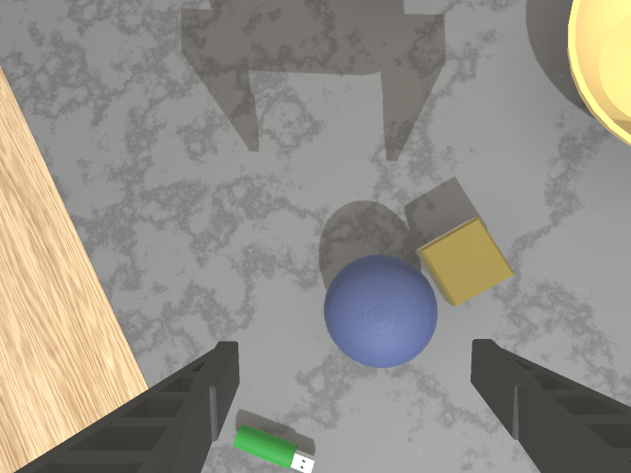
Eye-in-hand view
> Is the camera closer to the surface at [48, 55] than to the ball at [380, 311]? True or false?
false
> How far is the block at [464, 262] from where the picture was taken?
0.203 m
> How far away does the plug at [272, 448] sit from the point where this was shot?
0.233 m
> Which has the larger depth value, the surface at [364, 310] or the surface at [558, 142]?
the surface at [558, 142]
> For the log: distance between the surface at [222, 182] and the block at [464, 262]?
0.149 m
> I want to know how far the ball at [380, 311] is from the plug at [272, 448].
0.111 m
> What distance separates the surface at [515, 286] from the camera?
0.230 m
> What's the camera depth reading for the surface at [222, 182]?
0.259 m
